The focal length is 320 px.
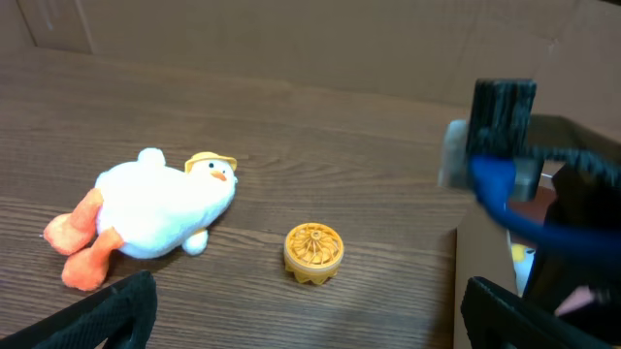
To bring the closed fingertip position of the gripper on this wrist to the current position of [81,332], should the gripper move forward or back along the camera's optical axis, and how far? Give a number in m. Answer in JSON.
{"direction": "back", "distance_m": 0.029}

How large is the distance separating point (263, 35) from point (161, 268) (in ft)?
1.416

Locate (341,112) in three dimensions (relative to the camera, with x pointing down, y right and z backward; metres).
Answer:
(-0.104, 0.049, -0.523)

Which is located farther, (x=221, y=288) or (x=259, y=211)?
(x=259, y=211)

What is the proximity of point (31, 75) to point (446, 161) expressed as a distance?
64.0 cm

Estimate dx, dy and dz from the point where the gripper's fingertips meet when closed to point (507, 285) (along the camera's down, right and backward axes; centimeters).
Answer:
(3.4, 12.2, -9.7)

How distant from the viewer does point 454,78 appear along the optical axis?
0.573 meters

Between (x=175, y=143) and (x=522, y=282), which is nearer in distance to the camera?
(x=522, y=282)

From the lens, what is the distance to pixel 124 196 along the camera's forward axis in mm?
231

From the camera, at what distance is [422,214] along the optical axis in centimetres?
35.5

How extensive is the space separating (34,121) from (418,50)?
0.582m

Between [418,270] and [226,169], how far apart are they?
20.8 centimetres

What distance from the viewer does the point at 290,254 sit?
26.2 centimetres

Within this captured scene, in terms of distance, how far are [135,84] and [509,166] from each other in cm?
55.6

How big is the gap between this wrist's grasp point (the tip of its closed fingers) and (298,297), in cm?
17.6

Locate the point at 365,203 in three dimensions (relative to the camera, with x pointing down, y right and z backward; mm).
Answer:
(31, 61, -358)

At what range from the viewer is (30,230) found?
27.5cm

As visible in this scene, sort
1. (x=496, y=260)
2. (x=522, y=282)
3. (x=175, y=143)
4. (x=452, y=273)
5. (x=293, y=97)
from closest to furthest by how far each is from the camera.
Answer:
(x=496, y=260)
(x=522, y=282)
(x=452, y=273)
(x=175, y=143)
(x=293, y=97)

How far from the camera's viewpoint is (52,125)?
15.78 inches

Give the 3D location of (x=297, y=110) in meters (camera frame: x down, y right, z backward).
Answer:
(-0.107, -0.023, -0.513)

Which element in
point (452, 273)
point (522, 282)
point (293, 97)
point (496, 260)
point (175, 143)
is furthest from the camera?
point (293, 97)

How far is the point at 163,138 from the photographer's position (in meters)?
0.408

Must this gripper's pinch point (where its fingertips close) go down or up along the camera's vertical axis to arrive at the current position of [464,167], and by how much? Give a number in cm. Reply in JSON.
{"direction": "up", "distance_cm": 3.7}

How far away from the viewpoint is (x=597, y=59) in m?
0.539

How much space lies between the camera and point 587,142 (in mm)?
135

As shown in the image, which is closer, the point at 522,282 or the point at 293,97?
the point at 522,282

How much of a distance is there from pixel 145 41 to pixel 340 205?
483 mm
